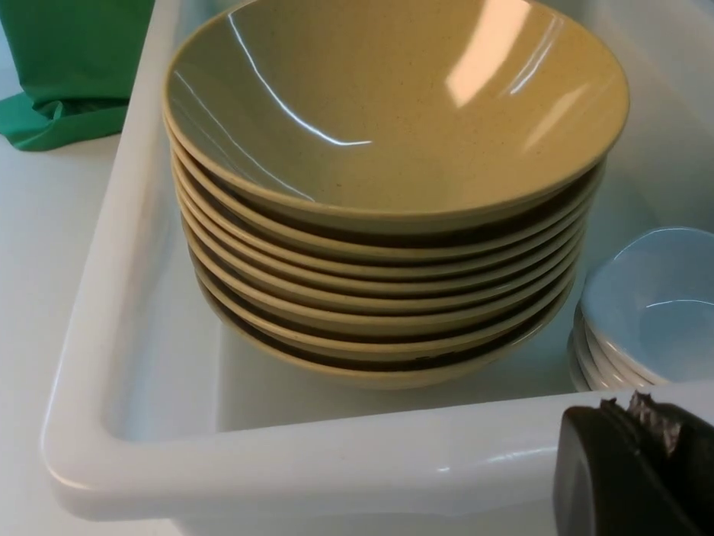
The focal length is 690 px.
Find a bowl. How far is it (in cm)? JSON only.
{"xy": [404, 132], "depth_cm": 41.4}
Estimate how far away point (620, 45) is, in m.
0.583
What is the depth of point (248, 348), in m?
0.450
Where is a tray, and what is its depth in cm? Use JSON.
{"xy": [200, 437], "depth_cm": 23.4}
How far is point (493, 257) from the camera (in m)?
0.291
